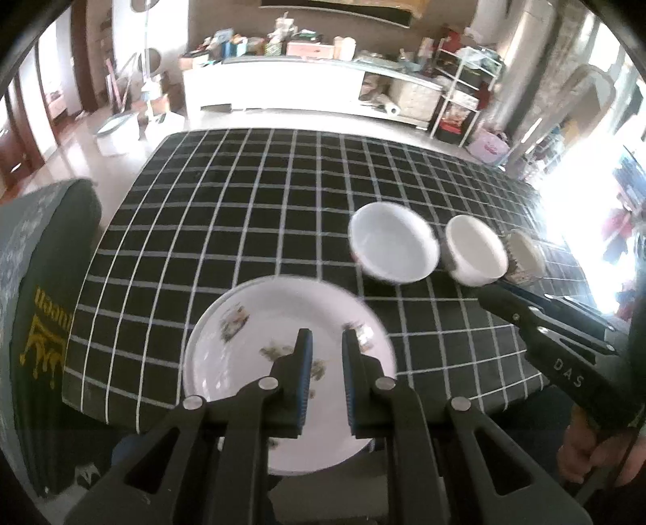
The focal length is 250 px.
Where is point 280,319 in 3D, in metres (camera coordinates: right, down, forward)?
(-0.048, 0.050, 0.247)

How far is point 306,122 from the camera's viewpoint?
1.36 meters

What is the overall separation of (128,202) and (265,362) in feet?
1.23

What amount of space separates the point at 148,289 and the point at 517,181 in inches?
38.99

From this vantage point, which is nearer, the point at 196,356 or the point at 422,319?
the point at 196,356

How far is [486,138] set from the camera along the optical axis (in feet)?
4.67

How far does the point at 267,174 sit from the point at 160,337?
306 mm

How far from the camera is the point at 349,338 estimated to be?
0.11 m

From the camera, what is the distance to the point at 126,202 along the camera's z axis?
0.32m

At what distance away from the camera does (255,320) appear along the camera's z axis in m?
0.24

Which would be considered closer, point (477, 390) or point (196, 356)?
point (196, 356)

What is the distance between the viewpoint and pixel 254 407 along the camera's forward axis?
65mm

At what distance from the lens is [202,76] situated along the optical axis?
105.9 cm

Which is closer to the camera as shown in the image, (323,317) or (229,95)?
(323,317)

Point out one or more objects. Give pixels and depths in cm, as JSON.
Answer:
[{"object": "small floral bowl", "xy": [524, 252], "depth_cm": 35.8}, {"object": "wide white bowl", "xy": [393, 246], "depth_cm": 32.7}]

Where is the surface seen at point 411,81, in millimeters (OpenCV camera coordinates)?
(576, -1287, 1250)

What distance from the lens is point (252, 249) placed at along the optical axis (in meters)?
0.32

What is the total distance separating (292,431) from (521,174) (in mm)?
2548
